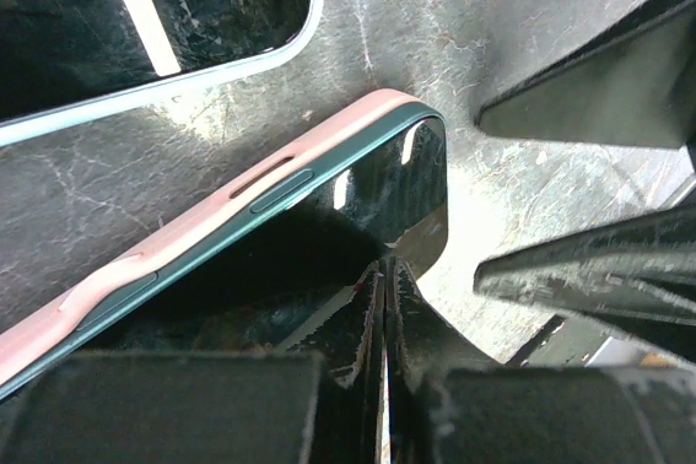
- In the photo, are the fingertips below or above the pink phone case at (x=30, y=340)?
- The fingertips appear above the pink phone case at (x=30, y=340) in the photo.
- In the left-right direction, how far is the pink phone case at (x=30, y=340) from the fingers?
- For the pink phone case at (x=30, y=340): 6.9 centimeters left.
